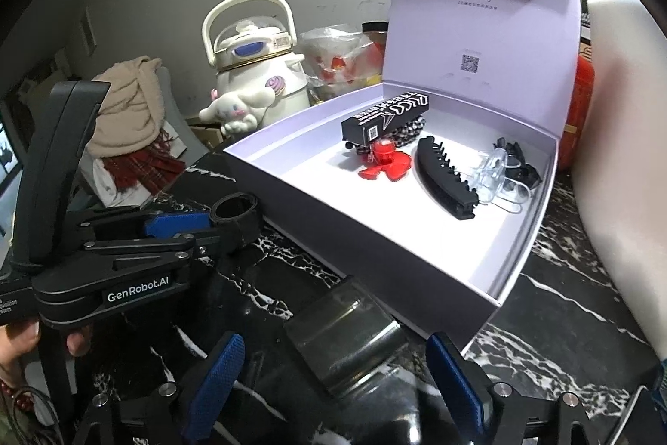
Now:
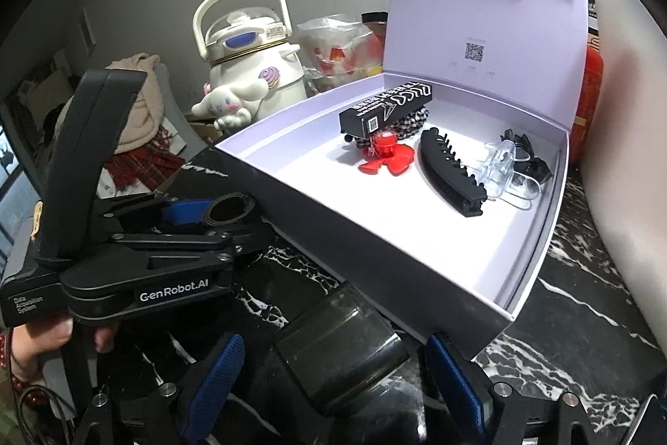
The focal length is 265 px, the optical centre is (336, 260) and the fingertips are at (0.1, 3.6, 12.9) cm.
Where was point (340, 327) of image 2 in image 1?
[343, 319]
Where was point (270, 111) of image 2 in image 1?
[275, 118]
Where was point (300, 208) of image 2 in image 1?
[304, 209]
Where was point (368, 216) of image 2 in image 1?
[369, 216]
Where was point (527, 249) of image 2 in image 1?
[517, 248]
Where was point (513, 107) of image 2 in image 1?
[506, 117]
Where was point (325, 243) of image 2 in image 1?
[329, 242]
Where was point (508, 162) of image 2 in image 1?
[499, 169]
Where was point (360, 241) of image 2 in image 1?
[361, 239]
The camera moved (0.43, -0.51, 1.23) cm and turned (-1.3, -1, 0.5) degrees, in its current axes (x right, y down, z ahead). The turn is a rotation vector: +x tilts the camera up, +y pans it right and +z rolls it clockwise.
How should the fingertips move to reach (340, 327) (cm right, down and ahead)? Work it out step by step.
Match in image 1: (343, 319)
Lens distortion: too large to triangulate
Depth ≈ 10.4 cm
Right of the camera = (x − centre x) × depth ÷ focal length = (340 − 336) × 10.4 ÷ 265 = 0.2 cm
Down from the camera = (y − centre y) × depth ÷ focal length = (327 − 260) × 10.4 ÷ 265 = 2.6 cm
Offset = (right, down, depth) − fingertips = (0.2, 2.6, 10.4) − (0.1, 3.6, 12.9) = (0.1, -1.0, -2.5) cm
Between the fingers? maybe
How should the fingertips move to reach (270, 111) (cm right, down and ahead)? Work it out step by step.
Match in image 1: (275, 118)
Lens distortion: too large to triangulate
Depth ≈ 21.5 cm
Right of the camera ≈ -6.1 cm
Down from the camera ≈ -14.0 cm
Offset = (right, down, depth) − fingertips = (-6.1, -14.0, 21.5) − (0.1, 3.6, 12.9) = (-6.2, -17.6, 8.6) cm
Between the fingers? no
